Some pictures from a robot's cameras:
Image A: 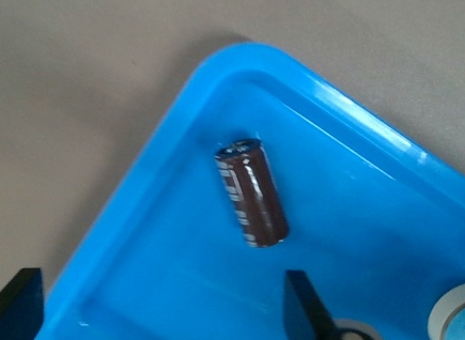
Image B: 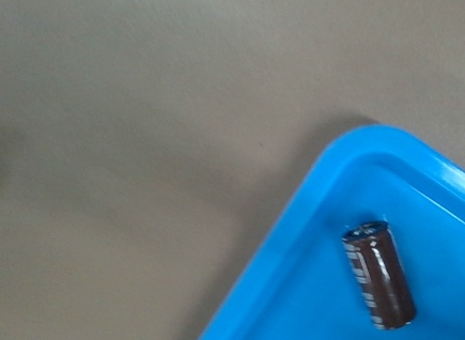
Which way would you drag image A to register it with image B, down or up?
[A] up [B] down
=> [B] down
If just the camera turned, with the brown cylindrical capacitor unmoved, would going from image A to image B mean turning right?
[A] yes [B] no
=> [B] no
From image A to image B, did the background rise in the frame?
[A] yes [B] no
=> [B] no
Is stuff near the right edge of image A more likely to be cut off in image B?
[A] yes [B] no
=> [A] yes
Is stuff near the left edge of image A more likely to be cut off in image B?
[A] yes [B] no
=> [B] no
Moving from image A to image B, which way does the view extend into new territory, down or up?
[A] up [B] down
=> [A] up
